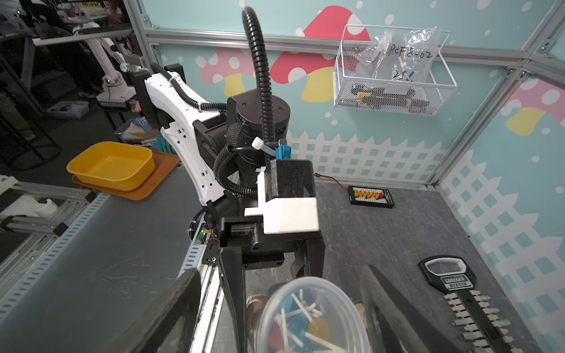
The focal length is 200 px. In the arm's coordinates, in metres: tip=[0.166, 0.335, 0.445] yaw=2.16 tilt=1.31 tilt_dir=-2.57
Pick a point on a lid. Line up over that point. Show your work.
Lid: at (312, 315)
Where the gripper would land: (277, 298)
Gap right in the image ≈ 0.021 m
Gap up in the image ≈ -0.004 m
Image right, in the arm's axes = (cos(yaw), sin(yaw)) = (cos(2.16), sin(2.16)) = (-0.556, 0.831)
Image up, in the arm's axes = (-sin(yaw), cos(yaw)) = (-0.831, -0.556)
Move = gap right · image right + gap up · image up = 0.021 · (-0.556, 0.831) + (-0.004) · (-0.831, -0.556) = (-0.008, 0.020) m
New position = tip + move = (0.166, 0.335) + (-0.008, 0.020) = (0.158, 0.355) m
Distance to move = √((-0.008)² + 0.020²) = 0.022 m
Already lined up (within 0.02 m)? 0.022 ≥ 0.02, so no
